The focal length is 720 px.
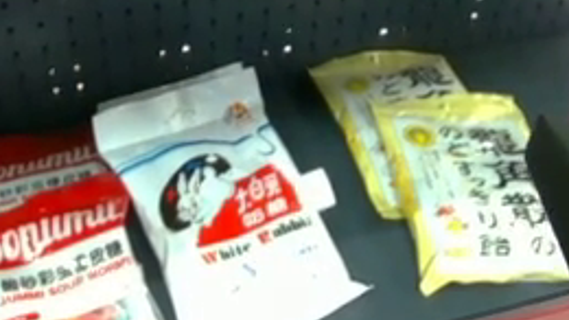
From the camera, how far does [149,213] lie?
1.694 feet

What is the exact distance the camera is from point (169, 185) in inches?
20.82

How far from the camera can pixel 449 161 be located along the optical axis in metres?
0.599

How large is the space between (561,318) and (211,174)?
282mm

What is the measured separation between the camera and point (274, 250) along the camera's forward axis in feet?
1.699

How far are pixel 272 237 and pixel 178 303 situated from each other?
8.3cm

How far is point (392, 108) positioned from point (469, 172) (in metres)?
0.089

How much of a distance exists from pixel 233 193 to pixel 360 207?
0.113m

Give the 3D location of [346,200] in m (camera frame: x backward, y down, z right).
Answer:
(-0.592, 0.033, 0.048)

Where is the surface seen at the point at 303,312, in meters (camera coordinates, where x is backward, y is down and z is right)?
(-0.507, 0.107, 0.011)

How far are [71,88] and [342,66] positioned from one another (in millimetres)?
254

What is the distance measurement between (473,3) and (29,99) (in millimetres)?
431

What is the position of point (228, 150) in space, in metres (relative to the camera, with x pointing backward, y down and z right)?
(-0.559, -0.007, -0.046)

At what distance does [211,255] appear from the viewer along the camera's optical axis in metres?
0.505

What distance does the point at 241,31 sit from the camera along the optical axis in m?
0.646

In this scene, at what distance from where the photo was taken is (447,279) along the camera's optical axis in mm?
537

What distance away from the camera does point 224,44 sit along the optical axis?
64.8 cm

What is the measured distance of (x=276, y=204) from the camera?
0.534 m
